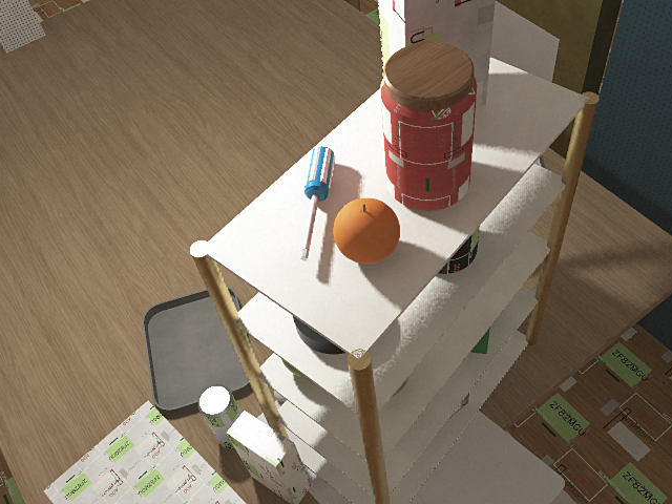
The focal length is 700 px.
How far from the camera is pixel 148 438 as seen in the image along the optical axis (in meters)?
1.110

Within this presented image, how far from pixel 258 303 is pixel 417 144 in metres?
0.297

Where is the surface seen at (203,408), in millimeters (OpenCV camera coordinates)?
(-197, 233, 1042)

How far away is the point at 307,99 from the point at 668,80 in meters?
0.803

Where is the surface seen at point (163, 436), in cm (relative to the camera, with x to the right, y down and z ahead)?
(-27.2, 29.0, 111.0)

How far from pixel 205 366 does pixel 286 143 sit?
1.835 feet

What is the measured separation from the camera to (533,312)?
1116 millimetres

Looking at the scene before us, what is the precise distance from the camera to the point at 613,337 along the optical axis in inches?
46.97

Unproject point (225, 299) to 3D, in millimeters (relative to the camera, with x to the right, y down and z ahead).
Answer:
(-119, 51, 755)

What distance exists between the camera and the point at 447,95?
578 millimetres

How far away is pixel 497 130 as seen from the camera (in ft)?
2.464

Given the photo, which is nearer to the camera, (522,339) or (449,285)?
(449,285)

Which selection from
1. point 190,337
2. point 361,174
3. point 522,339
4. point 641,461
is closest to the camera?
point 361,174

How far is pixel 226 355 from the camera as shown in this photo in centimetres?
124.4

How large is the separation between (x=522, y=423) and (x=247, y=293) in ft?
3.261

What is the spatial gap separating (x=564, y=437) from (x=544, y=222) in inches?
31.84

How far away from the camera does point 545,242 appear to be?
98.6 cm

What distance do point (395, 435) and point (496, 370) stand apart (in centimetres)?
38.5

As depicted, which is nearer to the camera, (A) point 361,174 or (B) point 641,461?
(A) point 361,174

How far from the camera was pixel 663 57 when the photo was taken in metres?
1.477

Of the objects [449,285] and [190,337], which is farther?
[190,337]

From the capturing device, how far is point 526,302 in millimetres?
1085

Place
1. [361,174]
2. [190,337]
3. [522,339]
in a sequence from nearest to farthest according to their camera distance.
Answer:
[361,174]
[522,339]
[190,337]
